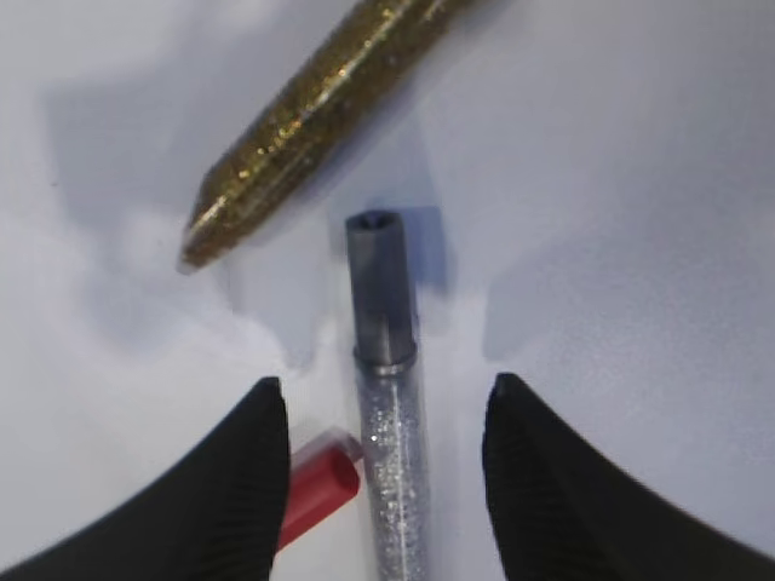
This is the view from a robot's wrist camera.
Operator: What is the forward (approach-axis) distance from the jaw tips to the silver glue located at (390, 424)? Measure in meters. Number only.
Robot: 0.005
